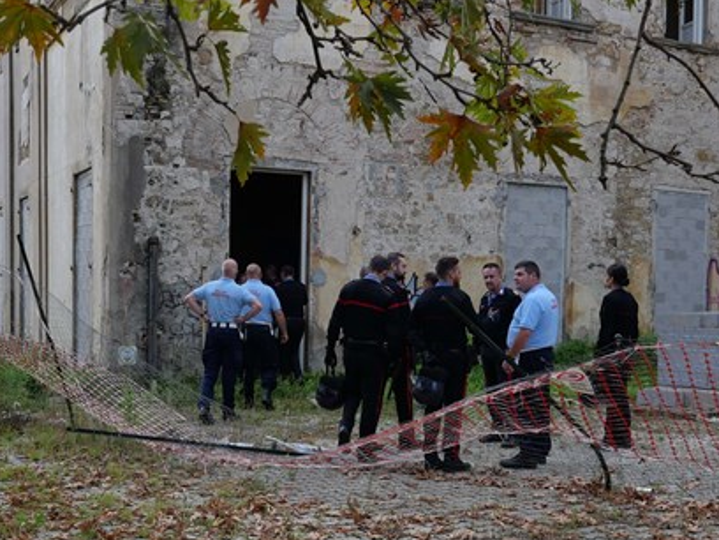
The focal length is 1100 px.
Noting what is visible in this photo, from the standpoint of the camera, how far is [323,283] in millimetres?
14808

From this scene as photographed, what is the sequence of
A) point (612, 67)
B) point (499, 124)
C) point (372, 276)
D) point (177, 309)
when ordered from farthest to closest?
point (612, 67)
point (177, 309)
point (372, 276)
point (499, 124)

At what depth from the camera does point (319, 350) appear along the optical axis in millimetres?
14861

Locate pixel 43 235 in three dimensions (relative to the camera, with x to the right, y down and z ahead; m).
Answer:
(-5.01, -0.54, 17.44)

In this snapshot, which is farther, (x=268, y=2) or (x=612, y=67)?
(x=612, y=67)

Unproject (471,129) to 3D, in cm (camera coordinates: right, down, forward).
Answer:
(30, -38, 298)

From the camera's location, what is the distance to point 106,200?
1383 centimetres

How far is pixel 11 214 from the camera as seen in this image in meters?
20.2

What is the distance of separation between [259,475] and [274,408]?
14.6ft

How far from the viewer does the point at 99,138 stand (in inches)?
557

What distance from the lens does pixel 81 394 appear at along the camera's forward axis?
34.5 ft

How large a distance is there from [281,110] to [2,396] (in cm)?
543

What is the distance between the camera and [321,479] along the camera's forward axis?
8.35 m

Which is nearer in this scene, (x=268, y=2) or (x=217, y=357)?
(x=268, y=2)

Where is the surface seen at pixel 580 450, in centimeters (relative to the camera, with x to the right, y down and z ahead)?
(203, 166, 1003)

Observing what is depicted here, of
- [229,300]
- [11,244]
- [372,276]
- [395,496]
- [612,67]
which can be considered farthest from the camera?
[11,244]

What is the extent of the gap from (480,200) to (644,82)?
3.49 metres

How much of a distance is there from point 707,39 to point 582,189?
11.9ft

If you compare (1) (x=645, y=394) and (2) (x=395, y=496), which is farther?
(1) (x=645, y=394)

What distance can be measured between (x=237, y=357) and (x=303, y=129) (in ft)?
13.4

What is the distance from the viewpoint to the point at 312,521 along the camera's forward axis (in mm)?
6758

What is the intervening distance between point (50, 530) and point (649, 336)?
1178 centimetres

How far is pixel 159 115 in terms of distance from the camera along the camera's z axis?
13882 millimetres
